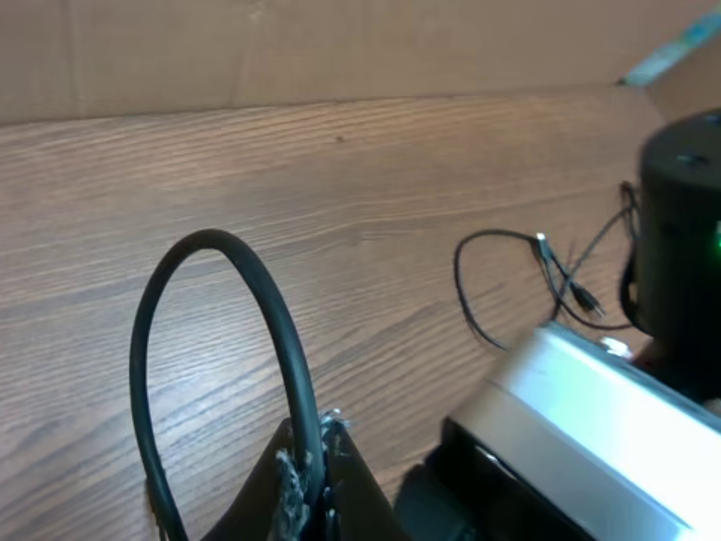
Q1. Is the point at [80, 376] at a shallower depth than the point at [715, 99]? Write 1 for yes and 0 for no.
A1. 1

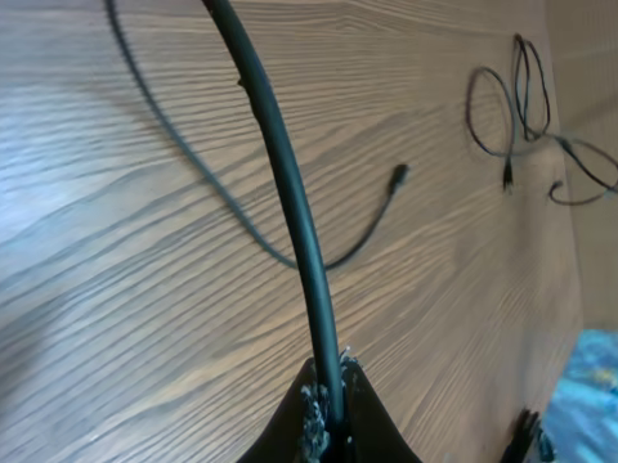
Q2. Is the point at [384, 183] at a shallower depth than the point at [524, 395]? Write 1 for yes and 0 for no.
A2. 1

